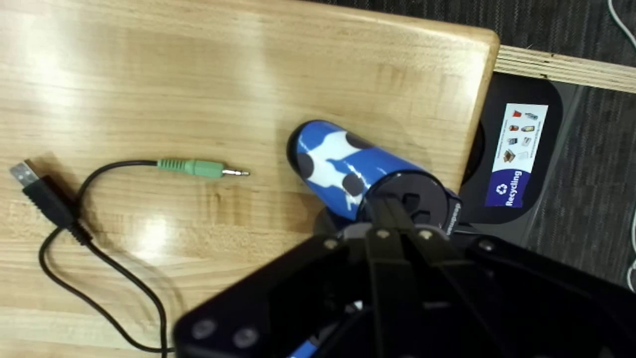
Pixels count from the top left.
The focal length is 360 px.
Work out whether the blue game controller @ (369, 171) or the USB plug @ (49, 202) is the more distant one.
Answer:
The USB plug, it's more distant.
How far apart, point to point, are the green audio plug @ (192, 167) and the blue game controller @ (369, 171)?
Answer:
The distance is about 10.1 centimetres.
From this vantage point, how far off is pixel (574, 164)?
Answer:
Roughly 129.7 centimetres.
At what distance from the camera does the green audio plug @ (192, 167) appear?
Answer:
Close to 20.4 centimetres.
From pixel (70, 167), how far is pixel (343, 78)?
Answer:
Straight line: 16.6 centimetres.
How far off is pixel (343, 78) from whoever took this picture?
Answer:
19.9 centimetres, roughly.
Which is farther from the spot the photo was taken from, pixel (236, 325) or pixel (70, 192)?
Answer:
Pixel (70, 192) is farther.
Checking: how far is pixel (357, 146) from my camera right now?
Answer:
Roughly 18.2 centimetres from the viewpoint.
